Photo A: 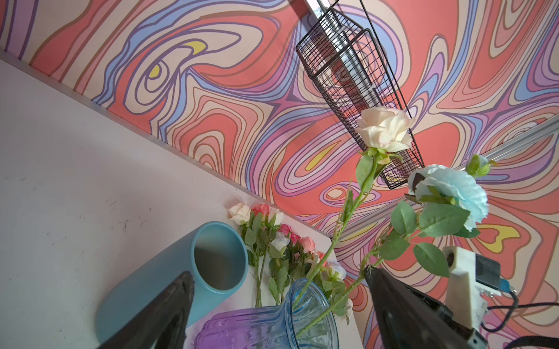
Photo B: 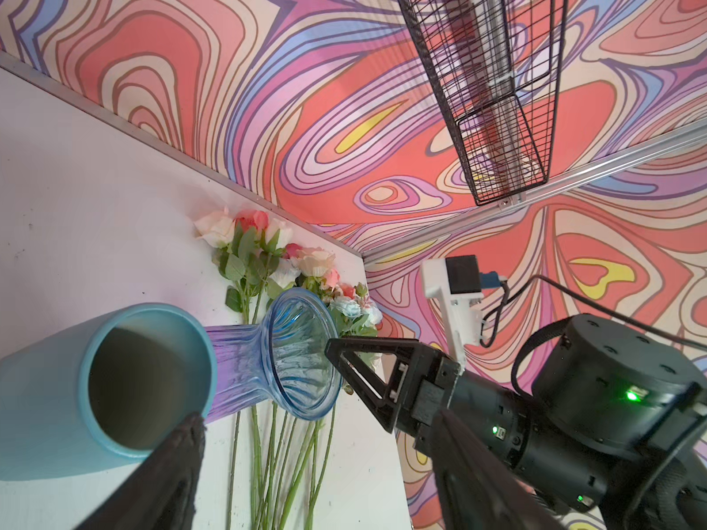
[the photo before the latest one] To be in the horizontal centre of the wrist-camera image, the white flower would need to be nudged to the left.
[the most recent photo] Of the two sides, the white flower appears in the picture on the left.
